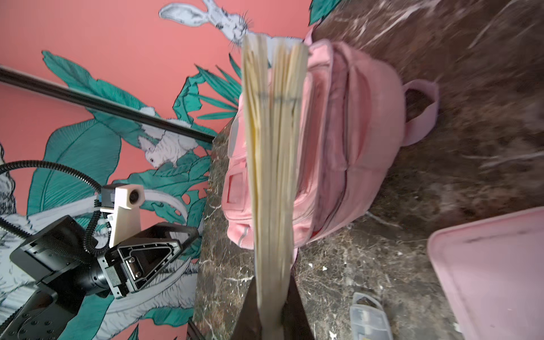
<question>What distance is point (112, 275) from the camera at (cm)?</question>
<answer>25.4</answer>
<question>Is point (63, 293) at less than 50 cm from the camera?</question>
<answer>yep</answer>
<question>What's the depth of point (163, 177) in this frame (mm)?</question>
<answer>806</answer>
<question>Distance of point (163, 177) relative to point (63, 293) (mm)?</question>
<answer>564</answer>
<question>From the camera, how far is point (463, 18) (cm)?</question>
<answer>20.6</answer>
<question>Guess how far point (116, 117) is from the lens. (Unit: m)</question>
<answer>0.746</answer>
